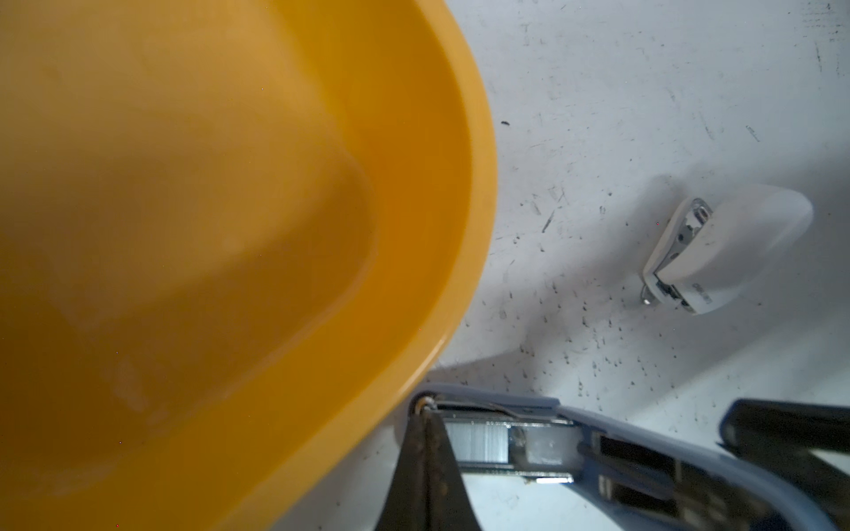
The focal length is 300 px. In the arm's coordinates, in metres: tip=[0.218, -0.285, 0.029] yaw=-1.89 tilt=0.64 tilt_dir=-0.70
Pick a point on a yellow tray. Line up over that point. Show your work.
Yellow tray: at (249, 153)
Spot straight below the gripper: (407, 410)
Gap right in the image ≈ -0.057 m
Gap up in the image ≈ 0.087 m
Image right, in the arm's axes = (cos(yaw), sin(yaw)) = (cos(-1.89), sin(-1.89)) = (-0.314, -0.949)
Image up, in the arm's axes = (-sin(yaw), cos(yaw)) = (0.949, -0.314)
Move = gap right × image right + gap up × image up = -0.057 × (-0.314, -0.949) + 0.087 × (0.949, -0.314) = (0.100, 0.027) m
Target = tip + move = (0.218, -0.285) + (0.100, 0.027) = (0.318, -0.258) m
Length of the move = √(0.100² + 0.027²) = 0.104 m
Lined up to begin with (within 0.02 m)? 0.104 ≥ 0.02, so no
